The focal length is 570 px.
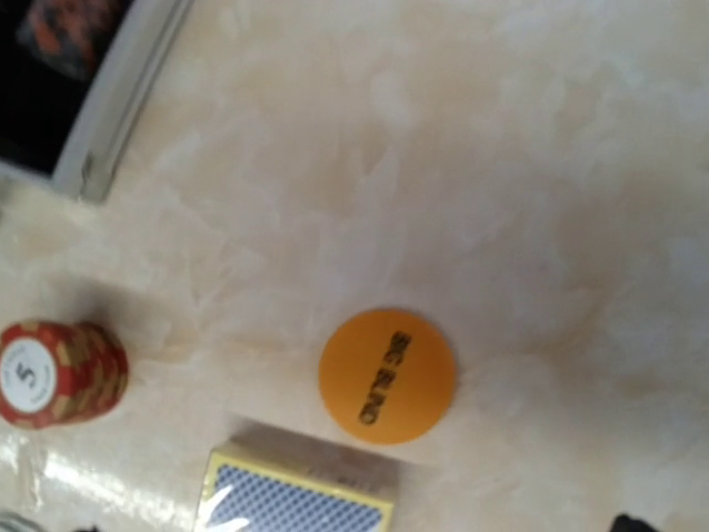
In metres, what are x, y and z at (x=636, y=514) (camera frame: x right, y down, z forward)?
(0.103, 0.091, 0.185)

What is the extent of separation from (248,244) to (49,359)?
0.276ft

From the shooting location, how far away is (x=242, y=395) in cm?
20.8

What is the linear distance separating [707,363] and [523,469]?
0.259ft

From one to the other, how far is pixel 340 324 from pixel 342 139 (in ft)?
0.233

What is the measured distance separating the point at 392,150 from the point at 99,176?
118 mm

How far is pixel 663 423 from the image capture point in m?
0.188

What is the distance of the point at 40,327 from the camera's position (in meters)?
0.186

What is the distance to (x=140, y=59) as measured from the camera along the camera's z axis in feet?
0.707

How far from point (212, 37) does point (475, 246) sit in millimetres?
140

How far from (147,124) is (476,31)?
14.1cm

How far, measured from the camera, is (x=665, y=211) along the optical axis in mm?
197

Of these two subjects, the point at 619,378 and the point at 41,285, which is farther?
the point at 41,285

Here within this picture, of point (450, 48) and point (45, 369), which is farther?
point (450, 48)

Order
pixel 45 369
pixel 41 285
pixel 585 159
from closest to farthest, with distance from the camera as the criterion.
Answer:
pixel 45 369, pixel 585 159, pixel 41 285

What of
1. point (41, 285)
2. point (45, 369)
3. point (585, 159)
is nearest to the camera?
point (45, 369)

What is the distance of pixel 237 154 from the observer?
0.220 metres

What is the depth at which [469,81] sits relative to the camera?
0.212 m

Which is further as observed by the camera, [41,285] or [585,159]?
[41,285]

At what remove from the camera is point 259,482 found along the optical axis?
18.3 centimetres

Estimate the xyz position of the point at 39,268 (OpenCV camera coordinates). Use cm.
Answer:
(-13.6, 0.1, 22.5)

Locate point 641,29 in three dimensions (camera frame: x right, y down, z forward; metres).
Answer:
(0.117, -0.096, 0.207)

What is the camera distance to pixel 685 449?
185 mm
